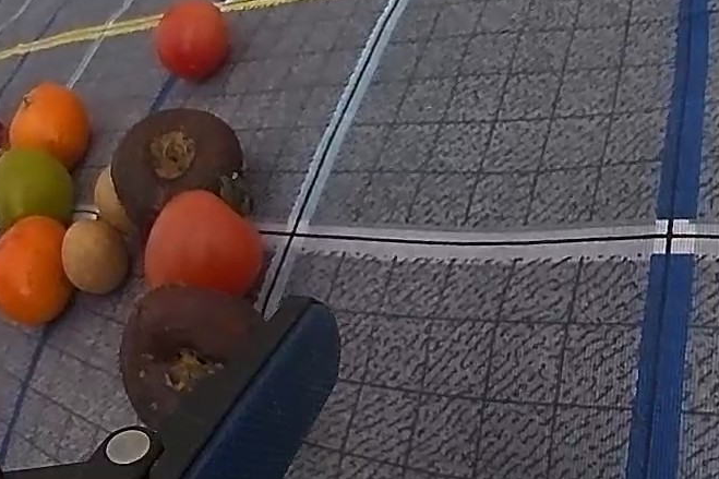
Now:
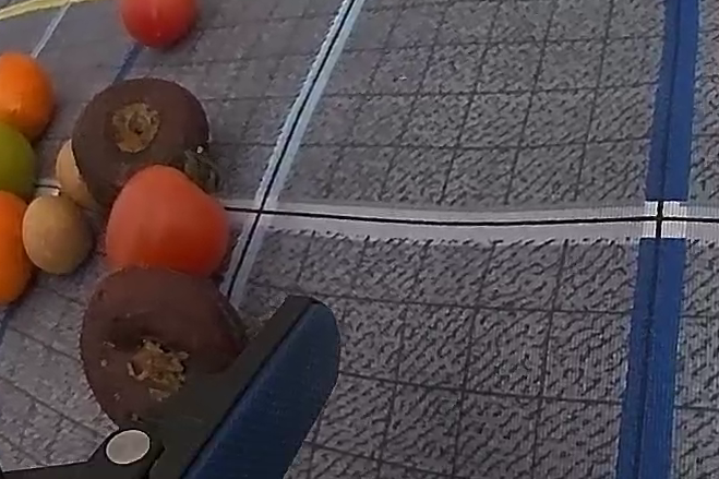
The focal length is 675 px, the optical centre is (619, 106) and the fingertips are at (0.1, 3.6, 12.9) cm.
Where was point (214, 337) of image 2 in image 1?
[248, 351]
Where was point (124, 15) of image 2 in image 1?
[158, 49]
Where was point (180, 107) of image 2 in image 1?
[215, 136]
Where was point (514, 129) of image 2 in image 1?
[533, 154]
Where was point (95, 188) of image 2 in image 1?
[133, 212]
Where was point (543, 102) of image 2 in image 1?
[561, 128]
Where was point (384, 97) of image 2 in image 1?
[410, 126]
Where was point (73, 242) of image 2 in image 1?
[111, 264]
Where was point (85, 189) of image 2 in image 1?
[123, 213]
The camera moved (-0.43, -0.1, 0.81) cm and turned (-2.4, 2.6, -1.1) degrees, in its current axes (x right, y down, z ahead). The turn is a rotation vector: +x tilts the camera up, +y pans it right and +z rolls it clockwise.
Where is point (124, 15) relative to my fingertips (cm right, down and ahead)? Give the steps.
Match in image 1: (158, 49)
Lens distortion: too large to triangulate
Depth ≈ 19.6 cm
Right of the camera ≈ -18.1 cm
Down from the camera ≈ -3.3 cm
From the fingertips = (right, down, depth) - fingertips = (-18.1, -3.3, 19.6) - (0.1, 3.6, 12.9) = (-18.2, -6.9, 6.7) cm
Would the fingertips close on that exact spot? no
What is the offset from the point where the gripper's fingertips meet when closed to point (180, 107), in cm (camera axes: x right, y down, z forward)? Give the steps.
Match in image 1: (215, 136)
Lens distortion: too large to triangulate
Depth ≈ 15.6 cm
Right of the camera ≈ -12.0 cm
Down from the camera ≈ 0.0 cm
From the fingertips = (right, down, depth) - fingertips = (-12.0, 0.0, 15.6) - (0.1, 3.6, 12.9) = (-12.1, -3.6, 2.7) cm
Would the fingertips close on that exact spot? no
